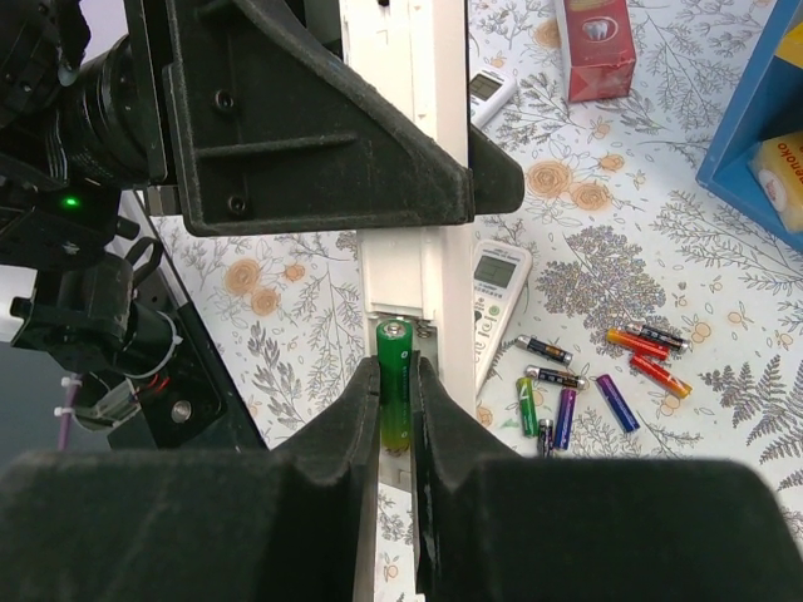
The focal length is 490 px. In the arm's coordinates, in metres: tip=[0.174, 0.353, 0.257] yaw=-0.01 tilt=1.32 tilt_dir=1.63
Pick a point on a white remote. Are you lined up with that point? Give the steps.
White remote: pixel (402, 270)
Going straight down, the gripper lands at: (397, 369)
Offset right in the picture ≈ 0.008 m
Offset up in the picture ≈ 0.021 m
Picture right, in the arm's axes = (cos(yaw), sin(yaw)) = (cos(-0.01), sin(-0.01)) = (1.000, -0.010)
Picture up, in the arm's axes = (-sin(yaw), cos(yaw)) = (0.010, 1.000)
Move = offset right · picture right + offset up · picture up = 0.008 · (1.000, -0.010) + 0.021 · (0.010, 1.000) = (0.008, 0.021) m
Goal = tip + move = (0.174, 0.353) + (0.008, 0.021) = (0.182, 0.374) m
Distance to move = √(0.008² + 0.021²) = 0.022 m
Lined up (within 0.02 m)? 0.022 ≥ 0.02, so no
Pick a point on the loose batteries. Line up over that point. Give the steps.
Loose batteries: pixel (552, 376)
Going straight down, the gripper lands at: (397, 369)
Offset right in the picture ≈ 0.055 m
Offset up in the picture ≈ 0.063 m
Picture right, in the arm's axes = (cos(yaw), sin(yaw)) = (cos(-0.01), sin(-0.01)) = (1.000, -0.010)
Picture up, in the arm's axes = (-sin(yaw), cos(yaw)) = (0.010, 1.000)
Move = offset right · picture right + offset up · picture up = 0.055 · (1.000, -0.010) + 0.063 · (0.010, 1.000) = (0.056, 0.062) m
Goal = tip + move = (0.174, 0.353) + (0.056, 0.062) = (0.230, 0.415) m
Distance to move = √(0.056² + 0.062²) = 0.084 m
Lined up already (within 0.02 m)? 0.084 ≥ 0.02, so no
